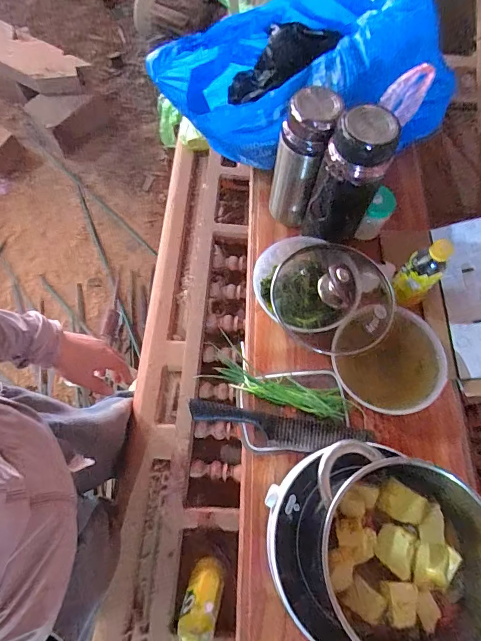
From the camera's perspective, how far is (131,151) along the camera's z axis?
178.9 cm

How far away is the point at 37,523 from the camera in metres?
0.386

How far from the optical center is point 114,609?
0.730 m

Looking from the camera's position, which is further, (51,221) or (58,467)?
(51,221)

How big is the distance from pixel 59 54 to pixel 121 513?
1769mm

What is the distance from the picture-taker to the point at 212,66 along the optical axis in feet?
2.697

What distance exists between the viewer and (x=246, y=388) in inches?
25.78

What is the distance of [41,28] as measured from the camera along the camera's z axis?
217.8cm

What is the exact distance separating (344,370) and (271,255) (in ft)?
0.789

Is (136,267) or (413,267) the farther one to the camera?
(136,267)

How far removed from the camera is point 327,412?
63.4cm

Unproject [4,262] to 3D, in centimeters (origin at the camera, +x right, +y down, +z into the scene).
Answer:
(-91.8, -22.4, 154.3)

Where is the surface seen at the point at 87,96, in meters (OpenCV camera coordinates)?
(-0.660, -0.969, 1.706)

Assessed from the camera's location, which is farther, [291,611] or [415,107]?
[415,107]

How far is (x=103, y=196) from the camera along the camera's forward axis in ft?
5.497

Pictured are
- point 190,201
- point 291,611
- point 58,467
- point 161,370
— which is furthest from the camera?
point 190,201

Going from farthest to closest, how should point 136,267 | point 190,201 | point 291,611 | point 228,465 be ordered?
1. point 136,267
2. point 190,201
3. point 228,465
4. point 291,611

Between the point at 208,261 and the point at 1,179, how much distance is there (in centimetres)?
120.7

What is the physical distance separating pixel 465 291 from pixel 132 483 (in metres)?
0.759

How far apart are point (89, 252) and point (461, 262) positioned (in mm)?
1335

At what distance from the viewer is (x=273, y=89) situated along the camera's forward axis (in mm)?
738

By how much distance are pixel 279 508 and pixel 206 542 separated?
0.292 meters

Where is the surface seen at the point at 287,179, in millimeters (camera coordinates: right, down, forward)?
(87, -263, 737)
